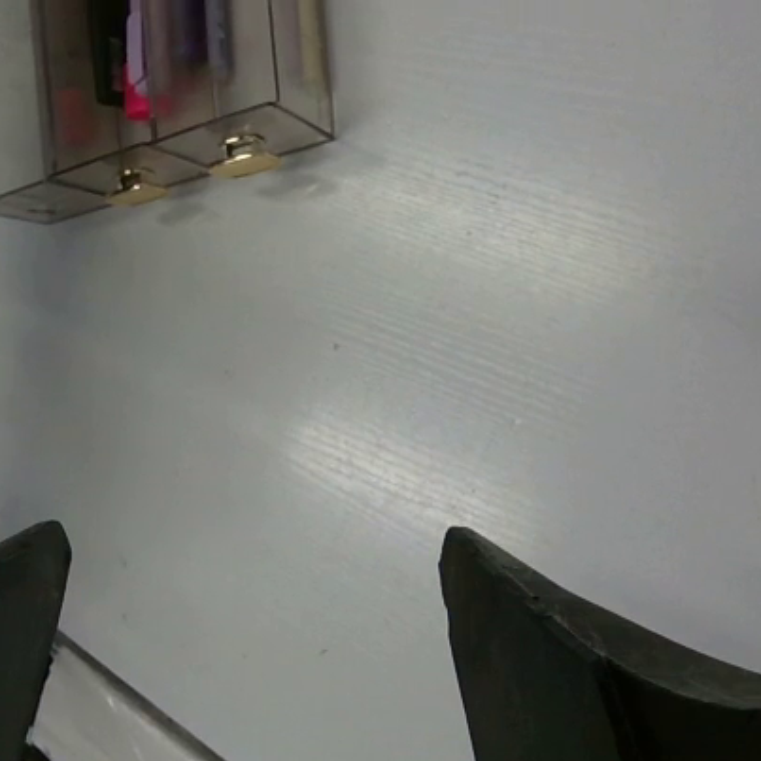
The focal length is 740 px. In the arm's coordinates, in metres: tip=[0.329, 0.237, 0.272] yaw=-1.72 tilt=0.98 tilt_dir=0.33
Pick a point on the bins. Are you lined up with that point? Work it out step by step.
Bins: at (142, 116)
Spot straight below the gripper: (567, 467)
Error right in the image ≈ -0.250 m
Error up in the image ≈ 0.211 m
Image right, in the arm's axes = (cos(yaw), sin(yaw)) = (cos(-1.72), sin(-1.72)) = (-0.149, -0.989)
Image up, in the arm's axes = (-sin(yaw), cos(yaw)) = (0.989, -0.149)
Move = error right × image right + error up × image up = -0.250 × (-0.149, -0.989) + 0.211 × (0.989, -0.149) = (0.246, 0.216) m
Target = tip + move = (0.329, 0.237) + (0.246, 0.216) = (0.575, 0.453) m
Length of the move = √(0.246² + 0.216²) = 0.327 m
Lined up (within 0.02 m)? 0.327 ≥ 0.02, so no
